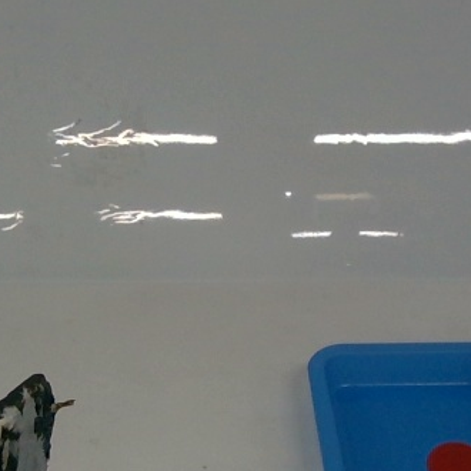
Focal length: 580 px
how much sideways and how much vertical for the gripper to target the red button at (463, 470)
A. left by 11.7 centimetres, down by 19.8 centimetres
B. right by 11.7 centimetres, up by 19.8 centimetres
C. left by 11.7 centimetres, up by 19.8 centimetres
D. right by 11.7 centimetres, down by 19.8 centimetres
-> D. right by 11.7 centimetres, down by 19.8 centimetres
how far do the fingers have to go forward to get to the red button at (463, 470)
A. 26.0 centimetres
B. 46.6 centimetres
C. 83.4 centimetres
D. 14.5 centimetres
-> D. 14.5 centimetres
